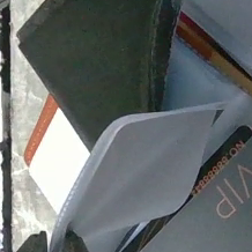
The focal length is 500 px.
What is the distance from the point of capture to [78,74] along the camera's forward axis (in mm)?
169

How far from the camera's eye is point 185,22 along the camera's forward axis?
6.80 inches

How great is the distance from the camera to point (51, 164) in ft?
0.764

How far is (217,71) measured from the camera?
0.546 ft

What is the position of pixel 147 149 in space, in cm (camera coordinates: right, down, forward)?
(0.6, 0.7, 14.1)

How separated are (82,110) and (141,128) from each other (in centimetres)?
4.6

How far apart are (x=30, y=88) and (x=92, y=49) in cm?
9.7

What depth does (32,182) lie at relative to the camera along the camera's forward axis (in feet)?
0.804

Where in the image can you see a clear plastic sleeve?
[140, 175]

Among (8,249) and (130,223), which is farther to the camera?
(8,249)

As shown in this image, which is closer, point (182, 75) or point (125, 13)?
point (125, 13)

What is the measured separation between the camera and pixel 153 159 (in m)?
0.146

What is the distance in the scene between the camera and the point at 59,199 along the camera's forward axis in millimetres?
228

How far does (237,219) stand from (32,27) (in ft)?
0.308

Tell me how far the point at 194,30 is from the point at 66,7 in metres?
0.042

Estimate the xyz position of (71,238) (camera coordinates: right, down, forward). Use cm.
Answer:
(-1.5, 3.1, 13.3)

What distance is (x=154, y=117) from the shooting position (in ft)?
0.441
